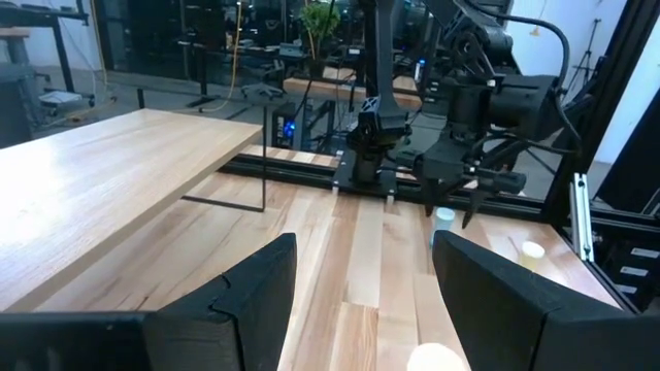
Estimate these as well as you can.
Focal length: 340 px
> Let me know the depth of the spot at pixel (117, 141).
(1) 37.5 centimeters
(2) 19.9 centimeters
(1)
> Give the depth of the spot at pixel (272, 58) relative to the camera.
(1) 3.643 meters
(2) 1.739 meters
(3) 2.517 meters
(1)
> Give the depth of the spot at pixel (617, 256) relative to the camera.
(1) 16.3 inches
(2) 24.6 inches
(2)
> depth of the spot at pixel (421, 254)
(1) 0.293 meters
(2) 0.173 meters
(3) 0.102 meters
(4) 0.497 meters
(4)
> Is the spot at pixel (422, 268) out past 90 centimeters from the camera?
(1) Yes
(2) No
(2)
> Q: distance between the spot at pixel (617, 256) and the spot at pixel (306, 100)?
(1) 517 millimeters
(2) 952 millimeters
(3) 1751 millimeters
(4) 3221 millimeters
(3)
